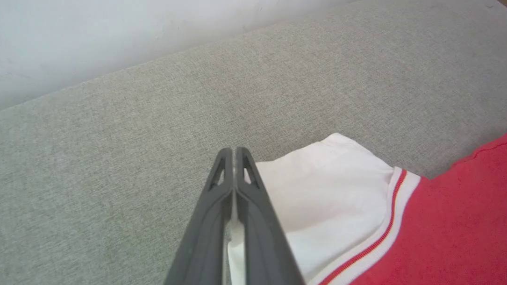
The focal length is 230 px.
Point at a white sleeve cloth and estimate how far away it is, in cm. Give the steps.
Pixel: (325, 182)
Endpoints: (314, 143), (357, 244)
Span in the image = √((357 - 314)² + (244 - 143)²) = 110 px
Real span ≈ 7.4 cm
Depth = focal length · real span / span in the image = 230 · 7.4 / 110 = 15.5 cm
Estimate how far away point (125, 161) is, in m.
0.172
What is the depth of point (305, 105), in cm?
20.6
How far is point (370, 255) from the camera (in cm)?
14.2
